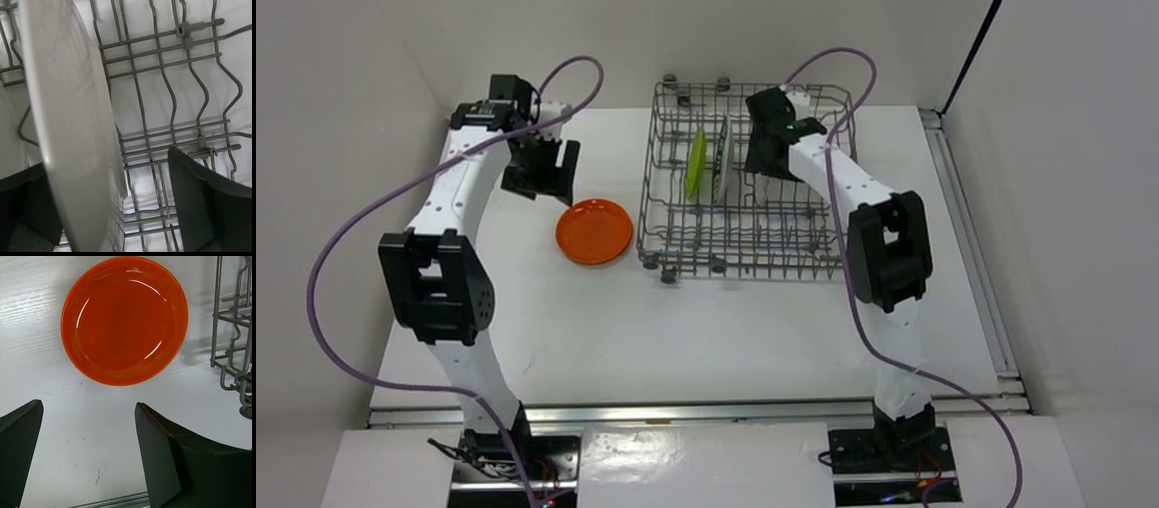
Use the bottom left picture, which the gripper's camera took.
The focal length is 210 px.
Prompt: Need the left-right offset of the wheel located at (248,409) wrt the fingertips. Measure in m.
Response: Just about 0.180 m to the right.

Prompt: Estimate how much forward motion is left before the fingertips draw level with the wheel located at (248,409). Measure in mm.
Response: About 45 mm along the axis.

